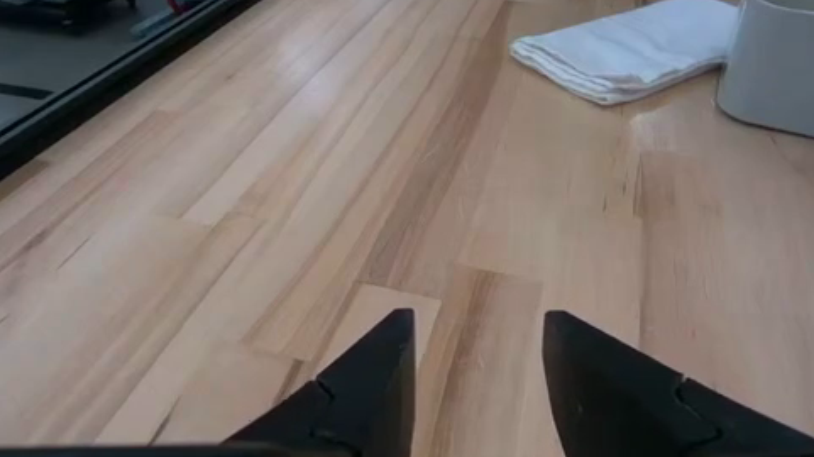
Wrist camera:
Input: How far would my fingertips travel in a straight line to get to the white cloth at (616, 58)? (in millimetres)
Output: It's 400 mm.
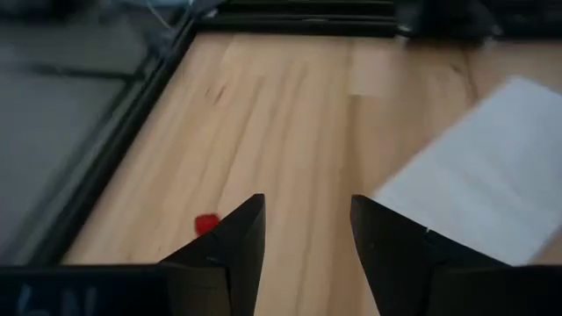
Input: How far would my fingertips travel in a straight line to get to the red fruit? (in millimetres)
Output: It's 174 mm.
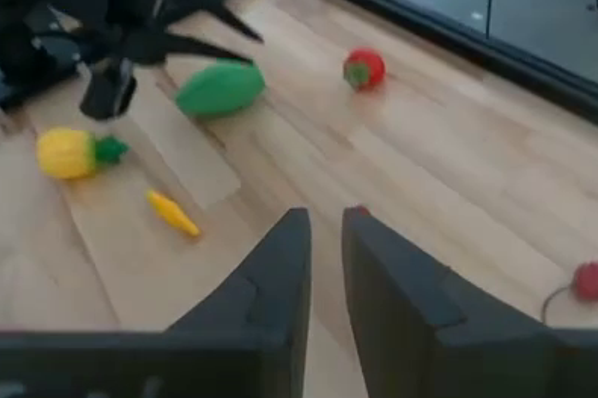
Input: How far would my fingertips travel in a straight line to get to the small red berry at (594, 273)? (in millimetres)
Output: It's 263 mm.
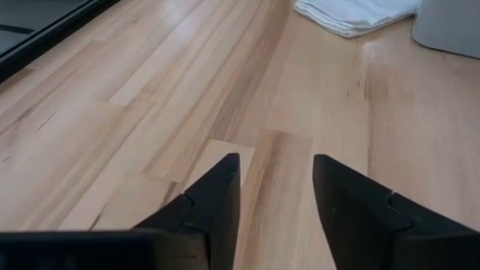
Input: How far would my fingertips travel in a straight line to get to the white cloth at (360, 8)? (in millimetres)
Output: It's 412 mm.
